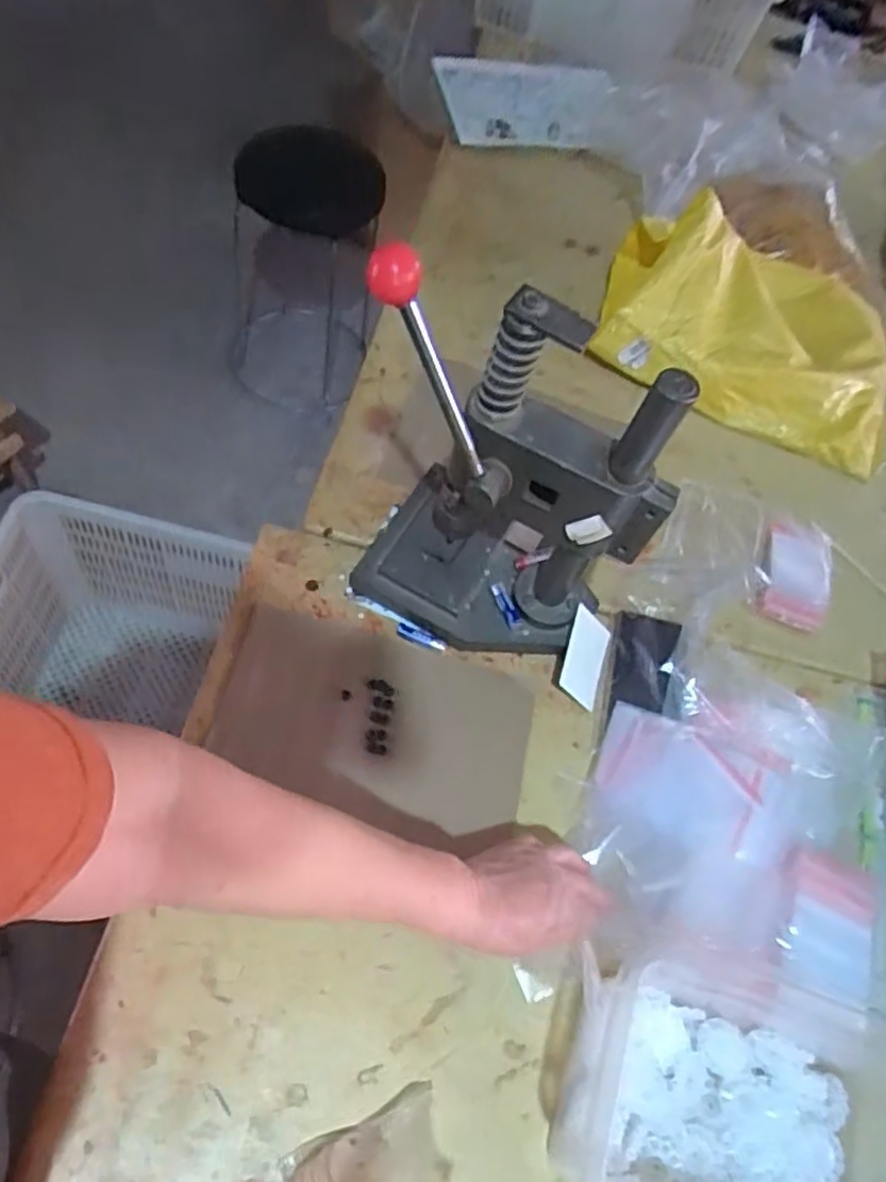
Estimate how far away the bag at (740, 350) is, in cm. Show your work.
Opposite edges: (613, 258), (885, 399)
True size ≈ 37.5 cm
Size in the image = √((885 − 613)² + (399 − 258)²) = 306 px
Focal length ≈ 720 px
Depth = focal length × true size / size in the image = 720 × 37.5 / 306 = 88.2 cm
